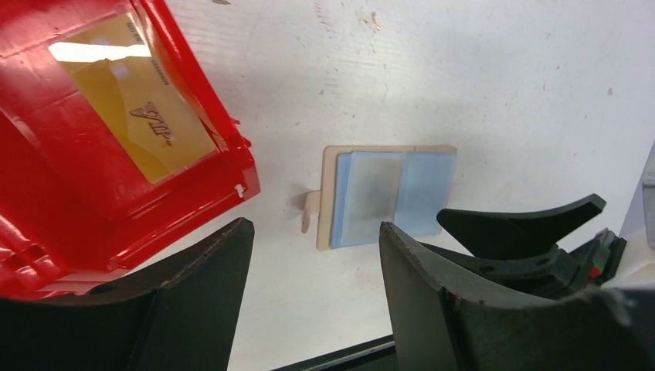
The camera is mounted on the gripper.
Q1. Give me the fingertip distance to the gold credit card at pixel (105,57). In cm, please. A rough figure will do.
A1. roughly 18 cm

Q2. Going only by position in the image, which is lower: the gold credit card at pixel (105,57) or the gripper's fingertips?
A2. the gripper's fingertips

